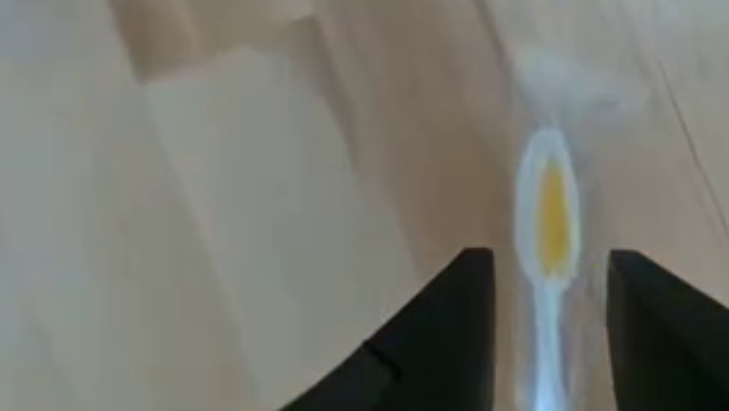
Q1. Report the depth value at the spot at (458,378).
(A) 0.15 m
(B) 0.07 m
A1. (B)

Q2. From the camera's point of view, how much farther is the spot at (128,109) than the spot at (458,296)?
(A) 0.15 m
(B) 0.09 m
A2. (B)

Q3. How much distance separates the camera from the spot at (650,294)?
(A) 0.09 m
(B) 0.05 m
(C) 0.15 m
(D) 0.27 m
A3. (A)

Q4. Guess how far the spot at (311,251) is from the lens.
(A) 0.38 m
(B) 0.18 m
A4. (B)

